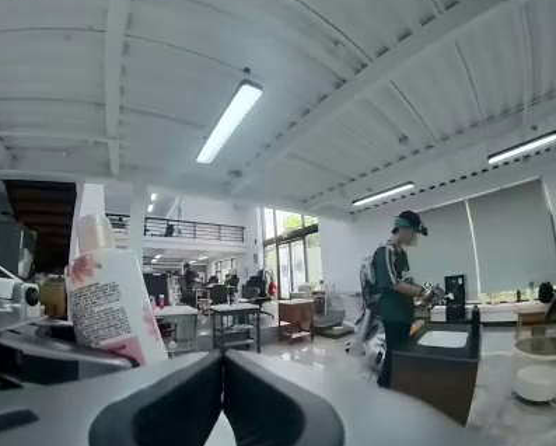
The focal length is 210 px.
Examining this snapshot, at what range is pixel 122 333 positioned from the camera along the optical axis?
103mm

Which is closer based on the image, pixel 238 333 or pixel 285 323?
pixel 238 333

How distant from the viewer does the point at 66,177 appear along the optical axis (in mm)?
2137

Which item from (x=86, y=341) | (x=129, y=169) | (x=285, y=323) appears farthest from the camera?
(x=285, y=323)

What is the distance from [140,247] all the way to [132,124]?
5.493ft

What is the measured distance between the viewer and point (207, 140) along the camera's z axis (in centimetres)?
204.3

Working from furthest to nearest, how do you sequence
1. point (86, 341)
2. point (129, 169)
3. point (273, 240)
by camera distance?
point (273, 240)
point (129, 169)
point (86, 341)

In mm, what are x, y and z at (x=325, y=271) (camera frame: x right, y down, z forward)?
(1284, 1253, 5634)

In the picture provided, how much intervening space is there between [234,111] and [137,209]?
208.5cm

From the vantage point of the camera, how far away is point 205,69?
1.59 m

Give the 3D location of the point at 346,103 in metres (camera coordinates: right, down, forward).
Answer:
(0.670, -1.110, 1.916)

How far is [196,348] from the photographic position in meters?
2.63

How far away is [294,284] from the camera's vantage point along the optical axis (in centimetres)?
529.3

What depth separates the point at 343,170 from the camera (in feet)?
12.01

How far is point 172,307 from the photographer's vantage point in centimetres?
270.4

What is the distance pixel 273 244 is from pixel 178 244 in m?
2.44

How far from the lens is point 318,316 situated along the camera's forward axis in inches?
201.73

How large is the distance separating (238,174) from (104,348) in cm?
280.2

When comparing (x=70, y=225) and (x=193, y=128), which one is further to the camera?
(x=70, y=225)

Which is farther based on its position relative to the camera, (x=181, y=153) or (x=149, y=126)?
(x=181, y=153)

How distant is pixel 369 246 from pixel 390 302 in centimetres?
374.2

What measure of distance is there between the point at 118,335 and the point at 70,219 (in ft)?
14.93

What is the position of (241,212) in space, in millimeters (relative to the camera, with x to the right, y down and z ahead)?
(-954, -289, 5605)
